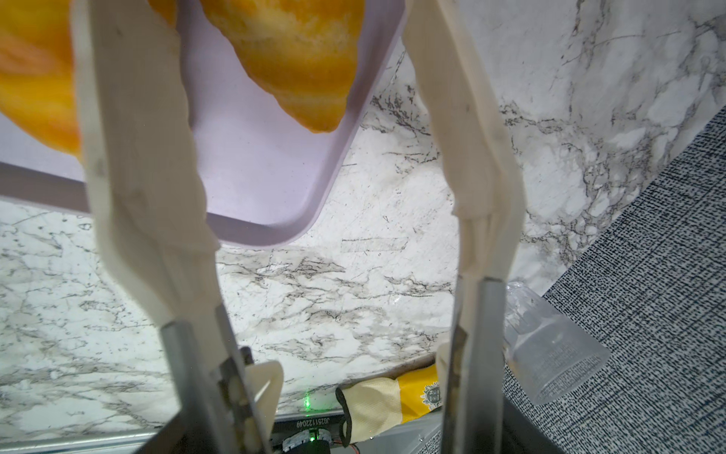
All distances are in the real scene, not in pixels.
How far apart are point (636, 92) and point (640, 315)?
0.265m

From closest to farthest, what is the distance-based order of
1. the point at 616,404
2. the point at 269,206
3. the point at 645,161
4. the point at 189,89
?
the point at 189,89 < the point at 269,206 < the point at 645,161 < the point at 616,404

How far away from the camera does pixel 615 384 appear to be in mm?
317

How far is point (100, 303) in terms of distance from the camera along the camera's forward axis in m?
0.162

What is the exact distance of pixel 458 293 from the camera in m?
0.068

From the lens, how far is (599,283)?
348 millimetres

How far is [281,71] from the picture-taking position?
0.099 meters

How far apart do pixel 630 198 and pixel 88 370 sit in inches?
20.70

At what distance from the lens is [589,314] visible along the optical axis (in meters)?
0.350

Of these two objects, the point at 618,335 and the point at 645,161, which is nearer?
the point at 645,161

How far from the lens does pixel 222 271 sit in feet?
0.580

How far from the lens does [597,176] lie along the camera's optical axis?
0.242 metres

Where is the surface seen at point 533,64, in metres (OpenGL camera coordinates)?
(0.117, 0.093, -0.164)

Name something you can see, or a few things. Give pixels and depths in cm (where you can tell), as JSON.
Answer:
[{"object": "yellow-and-black glove", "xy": [392, 396], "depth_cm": 31.5}, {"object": "clear plastic cup", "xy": [558, 354]}]

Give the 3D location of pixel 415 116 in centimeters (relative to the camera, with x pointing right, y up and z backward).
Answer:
(3.9, 6.0, -15.8)

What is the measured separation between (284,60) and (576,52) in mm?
195

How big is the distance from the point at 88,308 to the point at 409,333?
0.901 ft

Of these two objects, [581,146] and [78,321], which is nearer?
[78,321]
